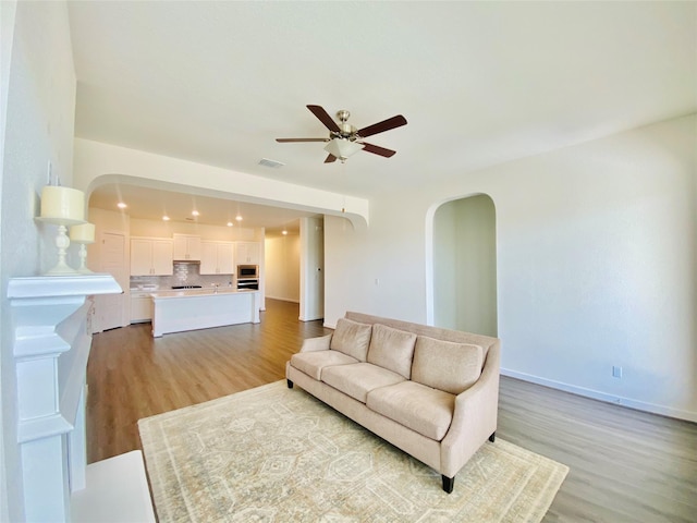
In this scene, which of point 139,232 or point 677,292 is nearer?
point 677,292

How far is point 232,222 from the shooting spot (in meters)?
8.73

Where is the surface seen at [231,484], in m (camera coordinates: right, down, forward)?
(-0.80, 1.51, 1.98)

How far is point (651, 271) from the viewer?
2963mm

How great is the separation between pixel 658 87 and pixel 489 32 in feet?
5.64

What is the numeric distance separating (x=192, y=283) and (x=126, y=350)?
13.0ft

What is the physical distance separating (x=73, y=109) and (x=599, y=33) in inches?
144

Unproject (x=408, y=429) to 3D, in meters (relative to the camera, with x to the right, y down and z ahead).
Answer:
(0.44, 1.23, 2.14)

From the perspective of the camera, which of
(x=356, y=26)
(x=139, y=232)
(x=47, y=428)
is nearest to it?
(x=47, y=428)

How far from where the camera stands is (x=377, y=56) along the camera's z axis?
1.98 m

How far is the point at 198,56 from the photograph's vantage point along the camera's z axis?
198 cm

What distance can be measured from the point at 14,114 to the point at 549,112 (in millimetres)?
3528

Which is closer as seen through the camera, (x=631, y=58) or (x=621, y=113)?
(x=631, y=58)

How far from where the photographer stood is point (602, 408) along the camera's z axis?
305 cm

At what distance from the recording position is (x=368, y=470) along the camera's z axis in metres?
2.12

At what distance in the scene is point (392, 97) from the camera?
8.02 ft

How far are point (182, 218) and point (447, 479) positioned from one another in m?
8.27

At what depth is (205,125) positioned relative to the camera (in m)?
2.92

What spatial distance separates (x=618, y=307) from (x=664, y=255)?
654mm

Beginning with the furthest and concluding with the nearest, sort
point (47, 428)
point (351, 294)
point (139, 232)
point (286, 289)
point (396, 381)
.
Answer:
point (286, 289) → point (139, 232) → point (351, 294) → point (396, 381) → point (47, 428)

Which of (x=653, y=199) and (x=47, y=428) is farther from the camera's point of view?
(x=653, y=199)

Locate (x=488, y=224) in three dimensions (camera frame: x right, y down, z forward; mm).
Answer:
(2433, -634, 5074)

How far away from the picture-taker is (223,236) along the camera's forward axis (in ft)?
30.6
